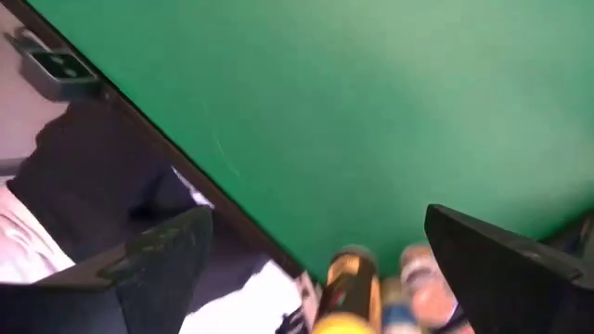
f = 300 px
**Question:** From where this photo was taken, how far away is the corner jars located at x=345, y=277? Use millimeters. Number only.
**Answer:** 247

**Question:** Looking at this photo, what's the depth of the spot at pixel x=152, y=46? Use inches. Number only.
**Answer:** 12.3

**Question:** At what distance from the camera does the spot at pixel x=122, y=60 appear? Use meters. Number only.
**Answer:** 0.329

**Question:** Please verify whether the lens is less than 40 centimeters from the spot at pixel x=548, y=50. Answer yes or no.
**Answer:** yes

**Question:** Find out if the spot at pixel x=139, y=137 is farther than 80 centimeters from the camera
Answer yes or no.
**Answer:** no

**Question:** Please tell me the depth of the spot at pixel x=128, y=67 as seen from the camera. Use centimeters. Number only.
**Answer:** 32.9

